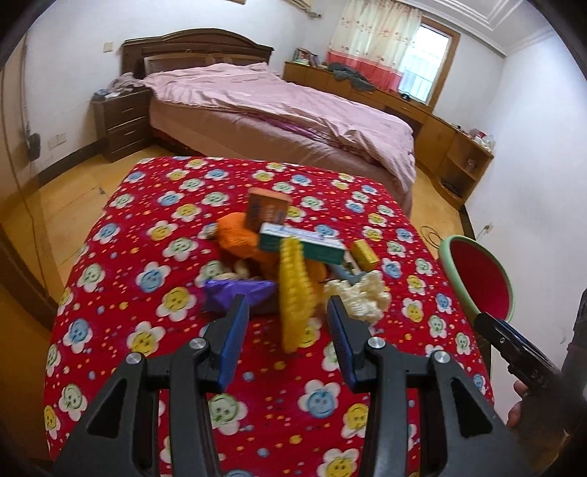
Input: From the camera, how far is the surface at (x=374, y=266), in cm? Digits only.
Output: 28.2
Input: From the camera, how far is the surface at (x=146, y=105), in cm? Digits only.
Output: 122.4
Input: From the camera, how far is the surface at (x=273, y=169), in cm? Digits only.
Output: 43.3
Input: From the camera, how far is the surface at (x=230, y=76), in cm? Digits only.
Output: 160.3
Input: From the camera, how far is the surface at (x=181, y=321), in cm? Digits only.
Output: 19.5
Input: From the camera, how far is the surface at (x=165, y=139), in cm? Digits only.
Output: 139.0
